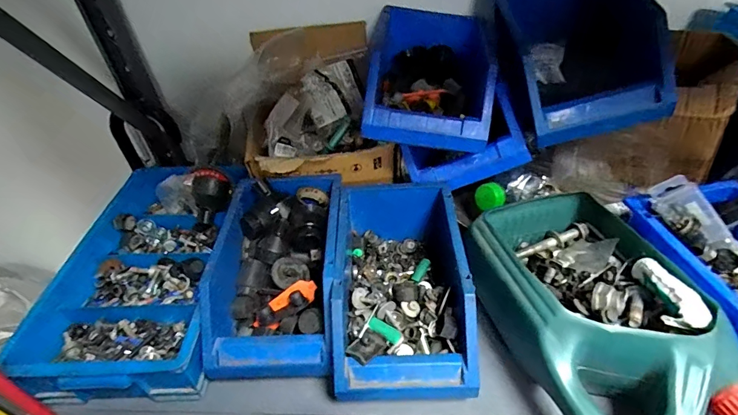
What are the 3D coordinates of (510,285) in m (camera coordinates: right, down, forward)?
(0.150, 0.082, 0.428)

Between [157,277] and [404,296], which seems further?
[157,277]

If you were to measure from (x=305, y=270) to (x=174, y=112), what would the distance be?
18.00 inches

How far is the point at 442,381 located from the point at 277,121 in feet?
1.52

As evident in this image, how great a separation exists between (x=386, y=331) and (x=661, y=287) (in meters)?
0.28

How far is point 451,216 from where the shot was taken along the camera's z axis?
492mm

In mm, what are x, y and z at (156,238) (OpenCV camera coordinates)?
(-315, 45, 600)

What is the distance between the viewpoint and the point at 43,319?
1.518ft

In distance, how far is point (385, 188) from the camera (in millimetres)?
566

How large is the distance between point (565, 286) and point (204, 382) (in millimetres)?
444

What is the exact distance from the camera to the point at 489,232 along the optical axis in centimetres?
46.8

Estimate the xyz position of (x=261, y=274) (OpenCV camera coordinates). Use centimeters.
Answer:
(-13.8, 8.7, 52.1)

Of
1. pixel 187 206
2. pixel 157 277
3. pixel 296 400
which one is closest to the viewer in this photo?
pixel 296 400

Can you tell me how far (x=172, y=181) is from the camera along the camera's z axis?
590 mm

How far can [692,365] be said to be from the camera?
0.36m

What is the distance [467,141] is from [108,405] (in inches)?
20.61

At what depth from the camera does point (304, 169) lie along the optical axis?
55.5 centimetres

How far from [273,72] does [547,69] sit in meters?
0.41

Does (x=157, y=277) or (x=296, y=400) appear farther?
(x=157, y=277)

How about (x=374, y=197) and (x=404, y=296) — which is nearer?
(x=404, y=296)

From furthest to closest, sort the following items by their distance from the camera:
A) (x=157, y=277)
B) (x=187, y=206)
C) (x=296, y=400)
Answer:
1. (x=187, y=206)
2. (x=157, y=277)
3. (x=296, y=400)

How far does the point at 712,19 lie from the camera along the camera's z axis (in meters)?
0.62

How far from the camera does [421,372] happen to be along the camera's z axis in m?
0.41
